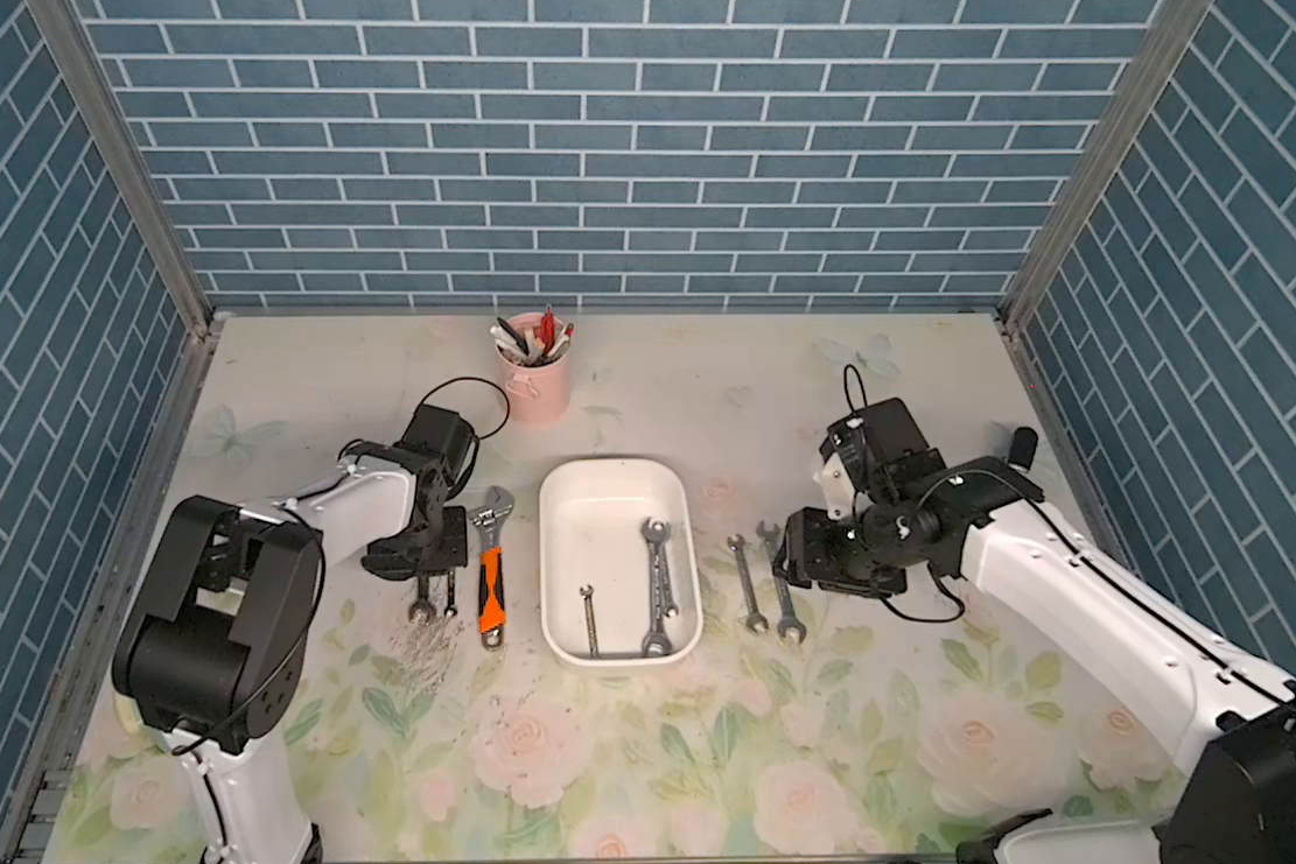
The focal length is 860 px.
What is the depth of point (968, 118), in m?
1.031
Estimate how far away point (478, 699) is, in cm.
88.0
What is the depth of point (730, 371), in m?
1.165
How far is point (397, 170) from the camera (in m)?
1.089
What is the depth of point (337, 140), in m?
1.049
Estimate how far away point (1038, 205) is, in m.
1.135
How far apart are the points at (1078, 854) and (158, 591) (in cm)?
61.6
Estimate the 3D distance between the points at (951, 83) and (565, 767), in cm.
86.6
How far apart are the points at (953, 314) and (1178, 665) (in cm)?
87.4
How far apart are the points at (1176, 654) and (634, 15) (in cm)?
76.6
